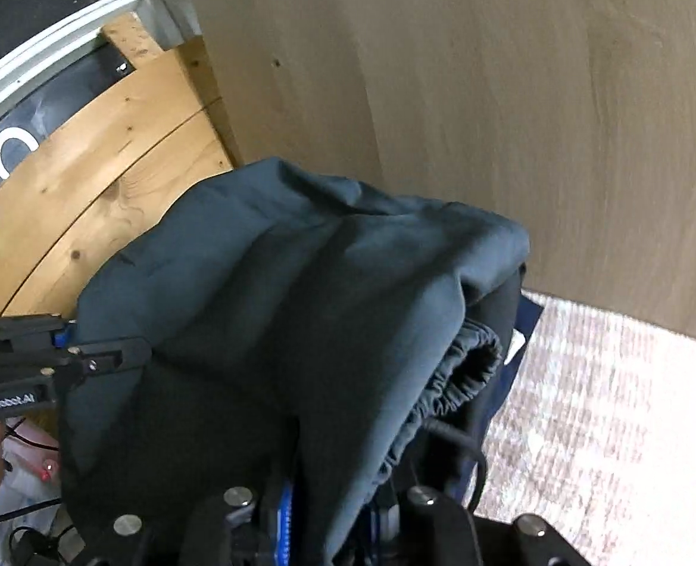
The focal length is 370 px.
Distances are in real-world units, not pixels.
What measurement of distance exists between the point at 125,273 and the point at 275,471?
0.163 meters

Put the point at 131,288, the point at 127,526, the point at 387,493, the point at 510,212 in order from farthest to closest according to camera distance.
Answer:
the point at 510,212
the point at 131,288
the point at 387,493
the point at 127,526

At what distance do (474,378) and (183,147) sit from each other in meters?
0.366

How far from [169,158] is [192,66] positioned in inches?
4.68

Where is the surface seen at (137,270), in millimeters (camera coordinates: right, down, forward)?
(-123, -11, 191)

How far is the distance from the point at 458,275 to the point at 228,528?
97 mm

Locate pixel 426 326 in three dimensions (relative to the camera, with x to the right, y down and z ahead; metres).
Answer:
(0.022, 0.012, 0.102)

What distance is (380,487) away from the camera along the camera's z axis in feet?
0.262

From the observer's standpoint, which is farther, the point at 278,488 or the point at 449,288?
the point at 449,288

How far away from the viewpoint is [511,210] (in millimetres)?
261

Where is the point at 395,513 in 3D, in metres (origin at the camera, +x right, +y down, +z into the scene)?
(0.011, 0.051, 0.070)

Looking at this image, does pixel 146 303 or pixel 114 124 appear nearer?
pixel 146 303

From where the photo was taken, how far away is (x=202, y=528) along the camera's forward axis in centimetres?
5.9

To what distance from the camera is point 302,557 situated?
7.4cm

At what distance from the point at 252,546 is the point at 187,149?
387mm

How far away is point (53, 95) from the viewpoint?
0.264m

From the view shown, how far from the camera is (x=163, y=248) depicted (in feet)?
0.644

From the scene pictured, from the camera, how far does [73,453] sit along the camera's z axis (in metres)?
0.143

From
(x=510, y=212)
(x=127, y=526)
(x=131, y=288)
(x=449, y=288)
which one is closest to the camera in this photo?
(x=127, y=526)

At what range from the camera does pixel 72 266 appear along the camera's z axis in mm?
271

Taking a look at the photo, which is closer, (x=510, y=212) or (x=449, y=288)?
(x=449, y=288)

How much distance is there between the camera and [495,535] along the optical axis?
62 mm

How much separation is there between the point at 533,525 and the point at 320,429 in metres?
0.063
